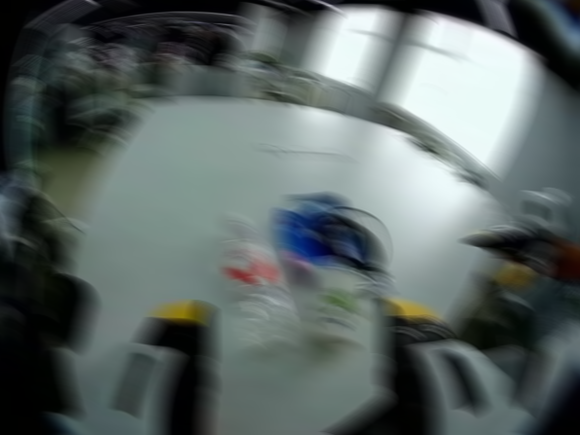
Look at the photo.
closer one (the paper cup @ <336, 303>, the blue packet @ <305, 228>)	the paper cup
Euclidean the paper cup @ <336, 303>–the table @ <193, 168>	382 millimetres
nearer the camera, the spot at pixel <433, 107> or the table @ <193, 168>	the table @ <193, 168>
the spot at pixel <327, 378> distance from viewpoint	180 millimetres
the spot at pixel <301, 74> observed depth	2782 millimetres
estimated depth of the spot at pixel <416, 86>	1995 millimetres
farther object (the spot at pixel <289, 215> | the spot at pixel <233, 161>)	the spot at pixel <233, 161>
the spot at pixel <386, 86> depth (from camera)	2379 millimetres
